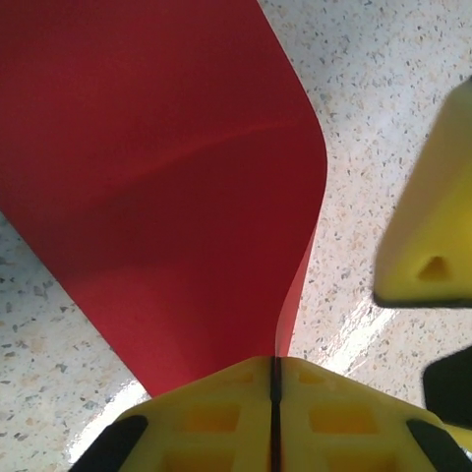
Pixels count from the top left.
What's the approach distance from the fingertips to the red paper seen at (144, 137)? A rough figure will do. Roughly 6 cm.
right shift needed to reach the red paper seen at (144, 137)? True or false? False
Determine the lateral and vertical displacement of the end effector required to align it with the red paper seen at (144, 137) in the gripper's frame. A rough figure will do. 5 cm left and 4 cm up.
